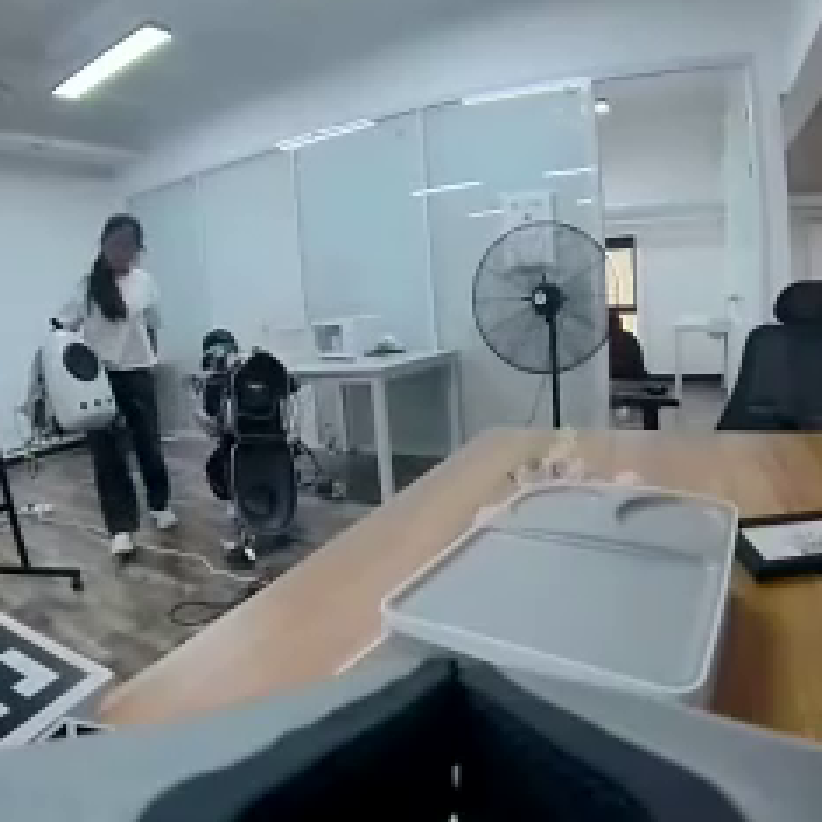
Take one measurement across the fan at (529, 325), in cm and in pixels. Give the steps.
Physical size ≈ 66.7 cm
Edges: (480, 325), (599, 325)
Size in pixels = 599 - 480 = 119 px
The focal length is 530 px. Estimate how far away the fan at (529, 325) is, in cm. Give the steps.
Distance = focal length · physical size / size in pixels = 530 · 66.7 / 119 = 297.1 cm
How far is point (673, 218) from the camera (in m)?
3.800
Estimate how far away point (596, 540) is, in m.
0.389
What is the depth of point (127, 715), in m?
0.331
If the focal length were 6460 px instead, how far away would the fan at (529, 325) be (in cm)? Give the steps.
Distance = focal length · physical size / size in pixels = 6460 · 66.7 / 119 = 3620.9 cm
